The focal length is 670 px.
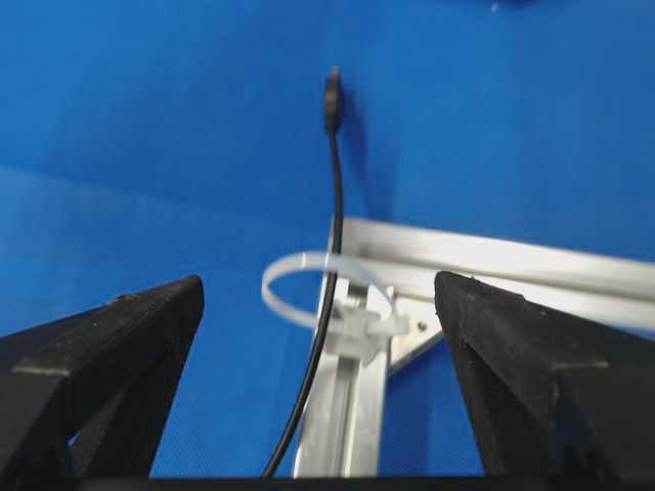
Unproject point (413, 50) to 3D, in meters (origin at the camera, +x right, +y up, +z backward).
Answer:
(0.050, 0.113, -0.369)

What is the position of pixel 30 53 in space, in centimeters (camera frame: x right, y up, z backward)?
(-15.4, 10.6, -34.9)

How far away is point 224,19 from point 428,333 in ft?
0.73

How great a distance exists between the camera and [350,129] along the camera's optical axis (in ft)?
1.11

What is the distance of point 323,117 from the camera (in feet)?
1.11

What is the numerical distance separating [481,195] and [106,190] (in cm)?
17.7

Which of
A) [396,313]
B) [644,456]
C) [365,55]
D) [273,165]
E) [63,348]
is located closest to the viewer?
[644,456]

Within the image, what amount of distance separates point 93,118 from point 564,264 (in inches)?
9.11

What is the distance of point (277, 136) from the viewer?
0.33 meters

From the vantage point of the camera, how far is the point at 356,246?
10.26 inches

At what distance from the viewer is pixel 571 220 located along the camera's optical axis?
1.038ft

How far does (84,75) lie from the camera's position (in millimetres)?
344

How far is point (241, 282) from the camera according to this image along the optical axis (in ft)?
0.94

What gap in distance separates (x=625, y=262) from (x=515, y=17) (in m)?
0.19

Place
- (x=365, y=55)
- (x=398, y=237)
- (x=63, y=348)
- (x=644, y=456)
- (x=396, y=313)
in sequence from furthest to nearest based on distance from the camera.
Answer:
(x=365, y=55), (x=398, y=237), (x=396, y=313), (x=63, y=348), (x=644, y=456)

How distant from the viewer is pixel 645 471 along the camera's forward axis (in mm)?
77

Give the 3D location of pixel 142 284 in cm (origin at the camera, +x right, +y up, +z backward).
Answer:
(-7.7, -1.3, -28.4)

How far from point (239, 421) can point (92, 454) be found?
144 mm

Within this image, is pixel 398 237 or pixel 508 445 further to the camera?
pixel 398 237

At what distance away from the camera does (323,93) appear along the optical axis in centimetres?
34.9

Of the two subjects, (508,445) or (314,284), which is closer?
(508,445)

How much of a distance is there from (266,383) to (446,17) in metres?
0.24
